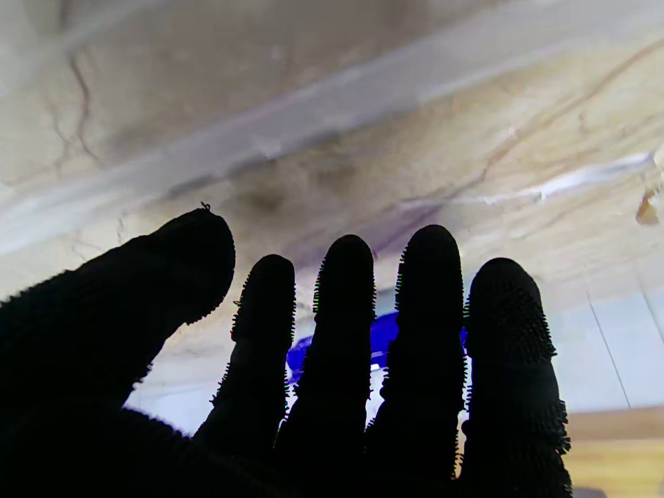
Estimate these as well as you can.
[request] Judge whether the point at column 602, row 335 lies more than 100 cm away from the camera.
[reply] no
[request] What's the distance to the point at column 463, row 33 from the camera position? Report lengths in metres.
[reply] approximately 0.071 m
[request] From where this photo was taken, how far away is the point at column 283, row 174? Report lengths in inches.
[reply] approximately 4.1 in
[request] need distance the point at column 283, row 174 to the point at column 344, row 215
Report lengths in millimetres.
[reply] approximately 36 mm
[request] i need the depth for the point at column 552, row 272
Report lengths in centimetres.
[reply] approximately 26.1 cm
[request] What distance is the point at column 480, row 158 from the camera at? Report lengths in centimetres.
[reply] approximately 11.1 cm
